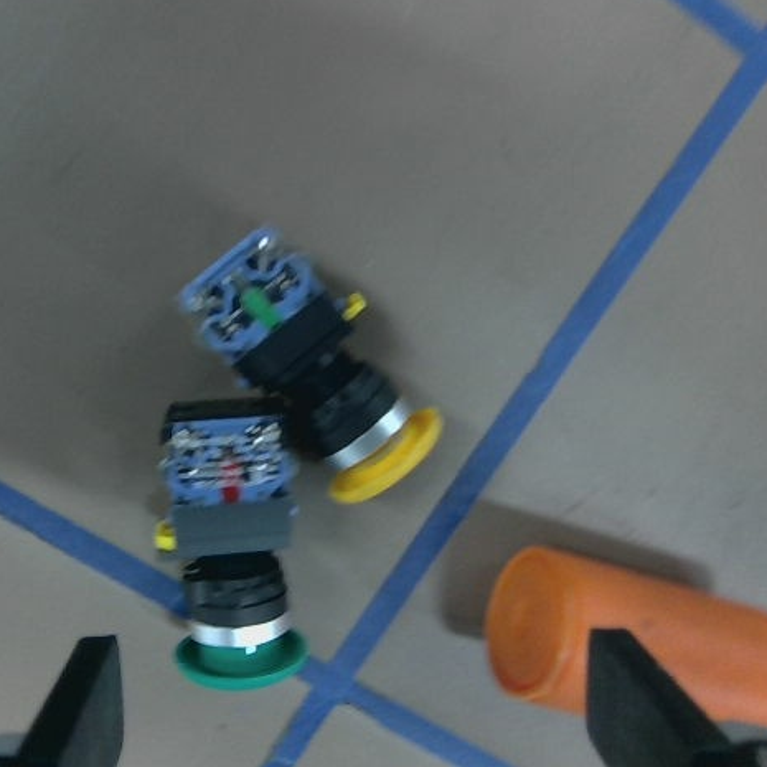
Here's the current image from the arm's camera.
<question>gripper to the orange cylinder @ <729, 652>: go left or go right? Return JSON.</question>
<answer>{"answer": "right"}</answer>
